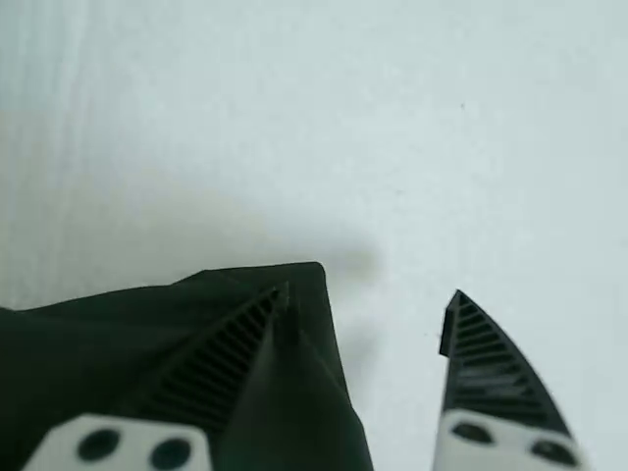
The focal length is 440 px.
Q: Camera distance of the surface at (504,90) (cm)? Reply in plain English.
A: About 16.6 cm.
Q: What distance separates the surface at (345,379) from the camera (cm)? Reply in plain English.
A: 14.5 cm from the camera.
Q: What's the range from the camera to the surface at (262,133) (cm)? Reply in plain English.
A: Somewhere near 14.2 cm.
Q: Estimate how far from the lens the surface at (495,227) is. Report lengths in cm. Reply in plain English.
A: Depth: 16.2 cm.
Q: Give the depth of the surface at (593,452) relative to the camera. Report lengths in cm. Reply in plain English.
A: Close to 16.9 cm.
